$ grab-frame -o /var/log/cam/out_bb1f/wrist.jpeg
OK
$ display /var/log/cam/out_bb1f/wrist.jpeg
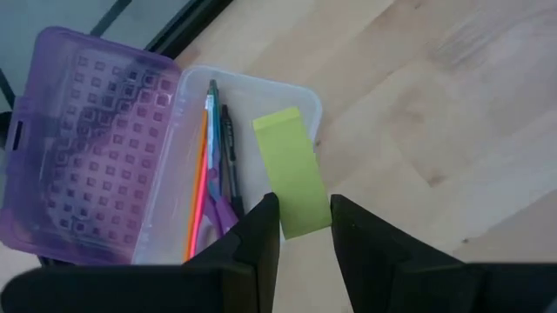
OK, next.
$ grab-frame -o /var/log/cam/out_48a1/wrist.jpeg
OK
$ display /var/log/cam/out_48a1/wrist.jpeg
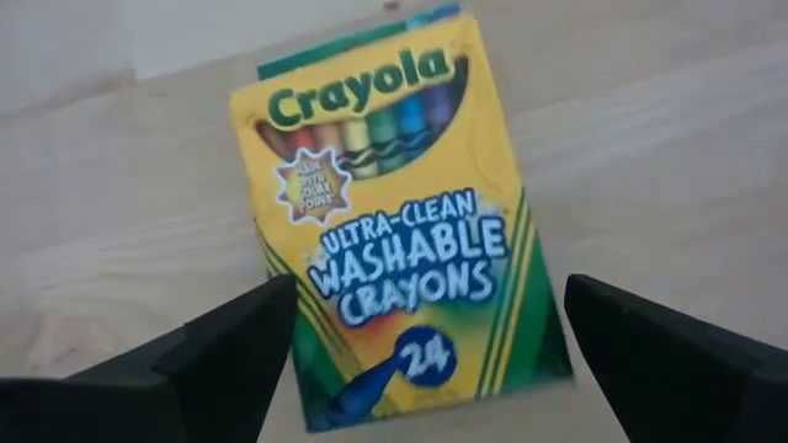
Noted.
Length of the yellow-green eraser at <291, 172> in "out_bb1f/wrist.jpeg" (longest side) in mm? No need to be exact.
~48 millimetres
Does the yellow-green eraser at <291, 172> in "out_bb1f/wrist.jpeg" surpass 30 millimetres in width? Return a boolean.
false
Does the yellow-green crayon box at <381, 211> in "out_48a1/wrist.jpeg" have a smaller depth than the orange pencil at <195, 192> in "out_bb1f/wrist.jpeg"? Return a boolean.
true
